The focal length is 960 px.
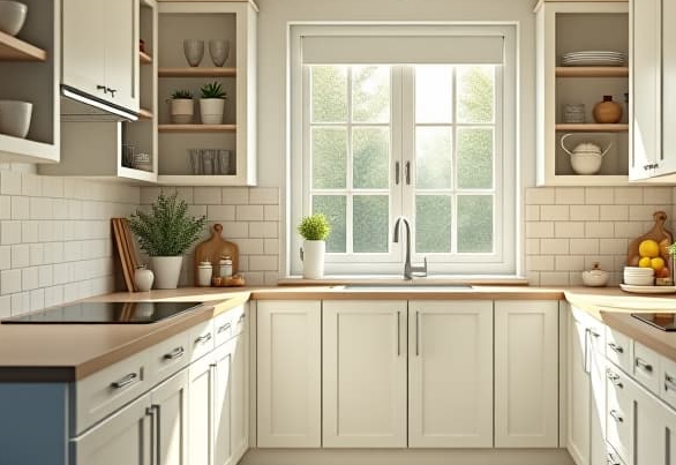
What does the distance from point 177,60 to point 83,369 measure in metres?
3.26

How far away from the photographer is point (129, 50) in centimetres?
420

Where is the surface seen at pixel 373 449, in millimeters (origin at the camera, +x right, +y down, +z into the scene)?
(182, 1112, 4937)

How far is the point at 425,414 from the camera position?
4882 millimetres

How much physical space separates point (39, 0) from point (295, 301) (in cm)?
214

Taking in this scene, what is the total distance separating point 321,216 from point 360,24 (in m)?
1.13

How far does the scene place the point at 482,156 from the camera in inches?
220

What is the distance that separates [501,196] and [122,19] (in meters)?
2.45

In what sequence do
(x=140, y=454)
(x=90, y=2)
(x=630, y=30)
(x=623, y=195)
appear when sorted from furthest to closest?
(x=623, y=195)
(x=630, y=30)
(x=90, y=2)
(x=140, y=454)

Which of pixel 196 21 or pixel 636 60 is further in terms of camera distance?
pixel 196 21

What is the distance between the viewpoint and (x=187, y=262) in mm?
5477

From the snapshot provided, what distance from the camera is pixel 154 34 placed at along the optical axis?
507 centimetres

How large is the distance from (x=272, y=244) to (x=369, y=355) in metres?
0.97

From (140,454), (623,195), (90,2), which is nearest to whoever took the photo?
(140,454)

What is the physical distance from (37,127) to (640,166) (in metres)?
2.54

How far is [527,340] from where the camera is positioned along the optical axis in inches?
191

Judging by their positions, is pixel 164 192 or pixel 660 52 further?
pixel 164 192

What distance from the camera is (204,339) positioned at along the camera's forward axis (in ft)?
13.2

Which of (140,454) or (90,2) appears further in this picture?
(90,2)

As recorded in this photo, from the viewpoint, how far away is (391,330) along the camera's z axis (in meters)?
4.86

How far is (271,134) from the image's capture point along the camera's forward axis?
5495 millimetres

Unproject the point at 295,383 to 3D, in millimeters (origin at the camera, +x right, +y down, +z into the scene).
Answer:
(-211, 767, 4914)

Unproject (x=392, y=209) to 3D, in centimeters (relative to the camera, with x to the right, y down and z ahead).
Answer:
(32, -13, 562)
